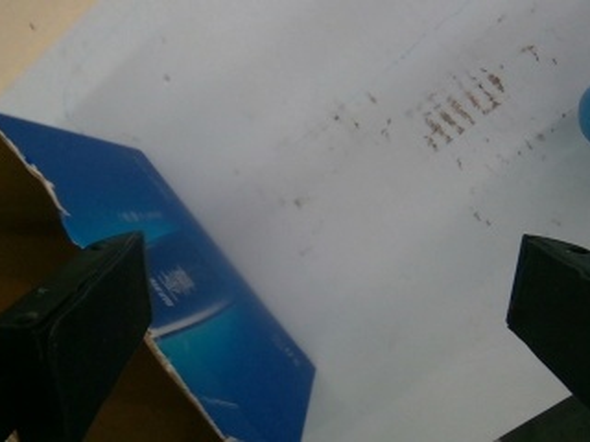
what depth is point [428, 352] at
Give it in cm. Around 33.5 centimeters.
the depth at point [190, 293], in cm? Around 24.7 centimeters.
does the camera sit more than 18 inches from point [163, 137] No.
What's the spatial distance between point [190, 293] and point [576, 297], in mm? Around 209 millimeters.
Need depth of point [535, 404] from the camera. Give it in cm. Around 32.9 centimeters.
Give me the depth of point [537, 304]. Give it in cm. Around 8.8 centimeters.
